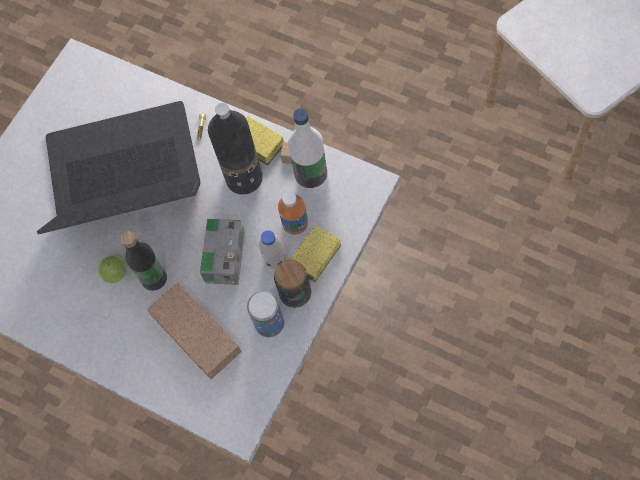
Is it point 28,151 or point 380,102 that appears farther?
point 380,102

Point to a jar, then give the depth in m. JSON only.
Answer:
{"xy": [292, 283], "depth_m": 2.006}

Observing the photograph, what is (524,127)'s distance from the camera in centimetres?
326.0

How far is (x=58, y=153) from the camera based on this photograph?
2.30 meters

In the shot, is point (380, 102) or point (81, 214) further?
point (380, 102)

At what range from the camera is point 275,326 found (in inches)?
80.17

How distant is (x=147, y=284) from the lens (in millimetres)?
2116

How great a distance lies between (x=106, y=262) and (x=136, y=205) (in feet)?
0.56

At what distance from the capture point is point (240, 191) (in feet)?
7.27

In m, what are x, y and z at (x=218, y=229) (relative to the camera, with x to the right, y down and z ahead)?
(-0.226, -0.023, 2.126)

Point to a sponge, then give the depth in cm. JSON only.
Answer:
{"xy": [316, 251], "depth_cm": 212.6}

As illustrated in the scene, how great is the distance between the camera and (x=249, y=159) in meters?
2.10

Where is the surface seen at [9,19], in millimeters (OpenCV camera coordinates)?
(-1169, -830, 3602)

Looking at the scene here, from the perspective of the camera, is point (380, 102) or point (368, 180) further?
point (380, 102)

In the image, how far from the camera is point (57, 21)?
3.58 metres

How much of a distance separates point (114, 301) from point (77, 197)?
27.8 cm

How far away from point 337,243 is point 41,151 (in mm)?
770

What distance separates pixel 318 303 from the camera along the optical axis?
2.11 meters

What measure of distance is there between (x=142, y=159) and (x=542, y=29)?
131.5 centimetres
